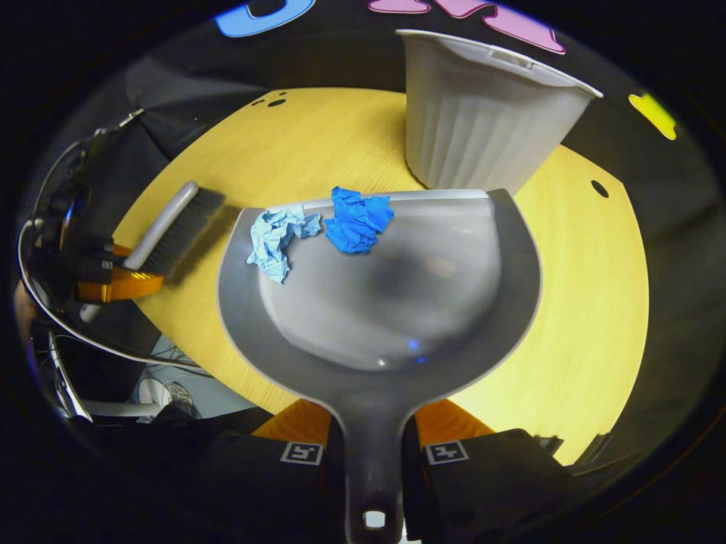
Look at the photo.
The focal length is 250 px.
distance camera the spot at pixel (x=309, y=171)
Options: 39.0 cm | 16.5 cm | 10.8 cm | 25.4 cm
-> 25.4 cm
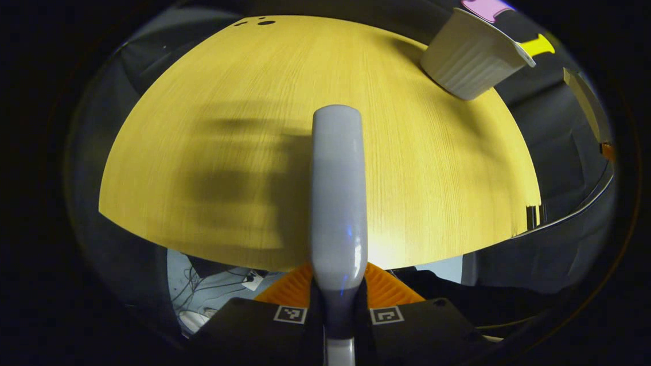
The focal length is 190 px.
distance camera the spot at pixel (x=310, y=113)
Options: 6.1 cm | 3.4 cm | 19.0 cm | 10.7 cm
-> 19.0 cm
